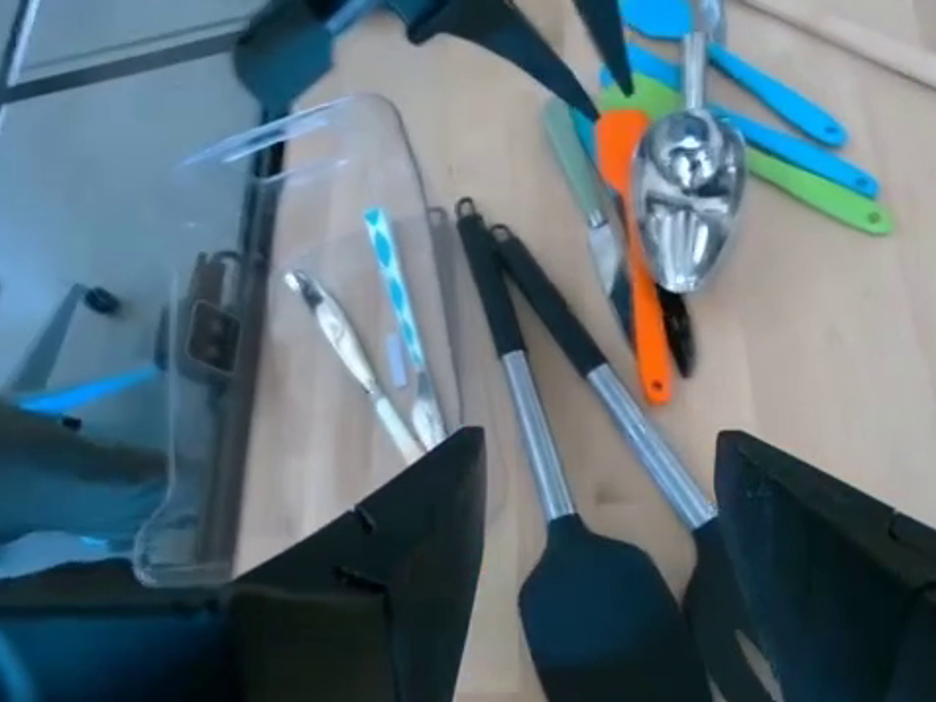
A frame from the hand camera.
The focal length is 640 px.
Query: In a photo editor, should I drag the green spatula at pixel <854, 209> left or right to bring it horizontally closer to the orange spatula at pixel <622, 124>?
Result: left
Query: After a horizontal flip of the picture, which one should I tell a viewer is the leftmost, the green spatula at pixel <854, 209> or the orange spatula at pixel <622, 124>?
Result: the green spatula
